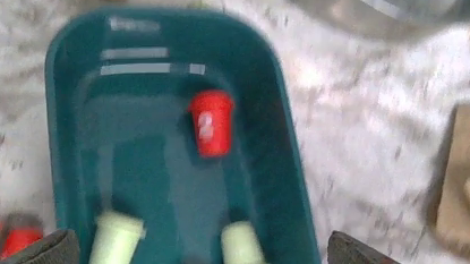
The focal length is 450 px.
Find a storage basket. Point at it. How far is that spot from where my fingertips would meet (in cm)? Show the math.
Where the fingertips would meet: pixel (187, 239), depth ≈ 15.0 cm
Storage basket: pixel (293, 155), depth ≈ 31.0 cm
Forward = object depth − fingertip depth = 31.0 − 15.0 = 16.0 cm
Right of the fingertips ≈ 6.8 cm
Down from the fingertips ≈ -3.9 cm
Straight-line distance = √(forward² + right² + down²) = √(16.0² + 6.8² + (-3.9)²) = 17.8 cm
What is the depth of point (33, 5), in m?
0.353
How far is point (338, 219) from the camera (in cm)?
38.3
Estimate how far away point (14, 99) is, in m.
0.331
